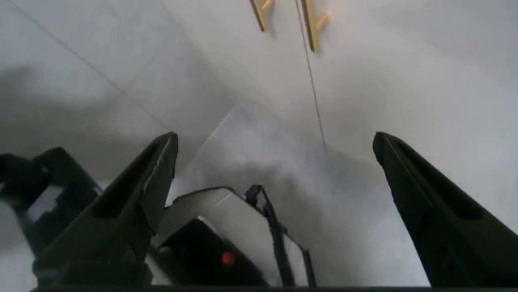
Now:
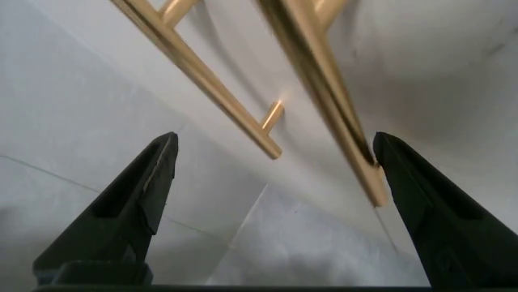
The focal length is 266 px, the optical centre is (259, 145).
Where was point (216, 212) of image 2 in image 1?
[191, 119]
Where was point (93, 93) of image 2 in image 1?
out of view
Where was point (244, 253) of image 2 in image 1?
[208, 161]
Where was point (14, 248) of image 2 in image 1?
[30, 106]
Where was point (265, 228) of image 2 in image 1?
[229, 142]
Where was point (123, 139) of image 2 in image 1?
[130, 33]
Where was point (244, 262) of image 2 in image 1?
[207, 168]
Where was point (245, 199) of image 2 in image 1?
[216, 115]
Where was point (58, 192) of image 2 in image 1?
[73, 65]
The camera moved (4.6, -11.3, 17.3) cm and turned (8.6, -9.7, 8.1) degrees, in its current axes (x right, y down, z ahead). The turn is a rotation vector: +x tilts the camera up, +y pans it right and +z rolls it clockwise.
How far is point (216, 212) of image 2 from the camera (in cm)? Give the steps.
Same point in image 1: (191, 119)
Lens distortion: small
Without the rotation = (191, 119) rotated by (-8.6, 9.7, -8.1) degrees = (237, 166)
Disparity in y = 166 - 212 = -46 px
Pixels from centre = 166 - 145 = 21 px
Depth = (focal length * move down - pixels from centre * move ahead) / disparity = (266 * (-11.3) - 21 * 17.3) / (-46) = (-3005.8 - 363.3) / (-46) = -3369.1 / (-46) = 73.2 cm
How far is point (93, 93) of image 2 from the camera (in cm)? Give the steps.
Same point in image 1: out of view, so can't triangulate
Estimated depth ≈ 43.8 cm
